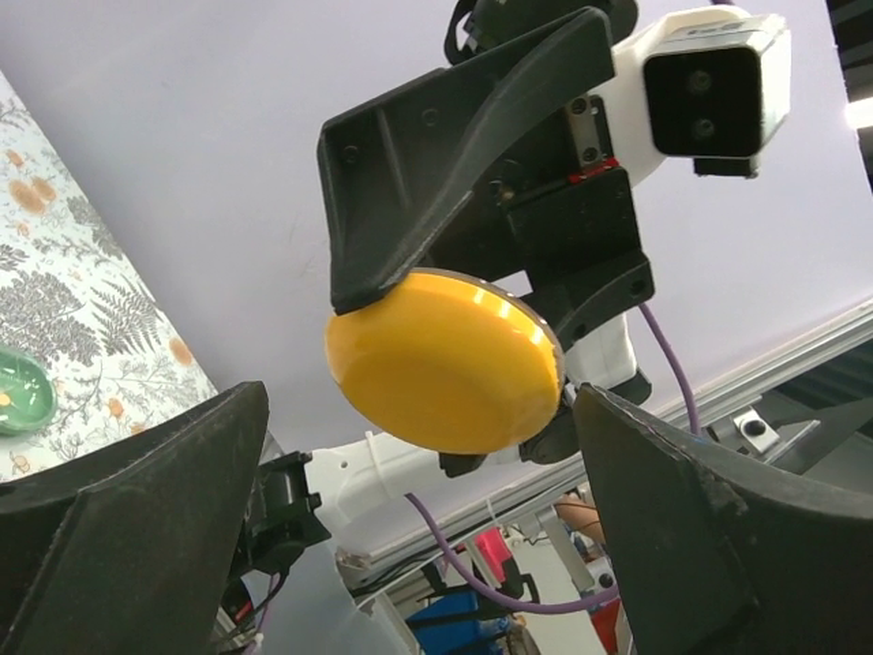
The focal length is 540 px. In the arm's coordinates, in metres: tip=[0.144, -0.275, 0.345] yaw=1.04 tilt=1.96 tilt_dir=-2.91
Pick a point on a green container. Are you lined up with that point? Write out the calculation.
Green container: pixel (29, 401)
Spot straight below the gripper: (420, 397)
Offset right in the image ≈ -0.116 m
Offset up in the image ≈ 0.266 m
Image right, in the arm's axes = (cos(yaw), sin(yaw)) = (cos(1.04), sin(1.04)) = (0.506, 0.862)
Image up, in the arm's axes = (-sin(yaw), cos(yaw)) = (-0.862, 0.506)
Move = offset right × image right + offset up × image up = -0.116 × (0.506, 0.862) + 0.266 × (-0.862, 0.506) = (-0.288, 0.035) m
Target = tip + move = (0.144, -0.275) + (-0.288, 0.035) = (-0.144, -0.240) m
Distance to move = √((-0.288)² + 0.035²) = 0.290 m
Lined up (within 0.02 m)? 0.290 ≥ 0.02, so no
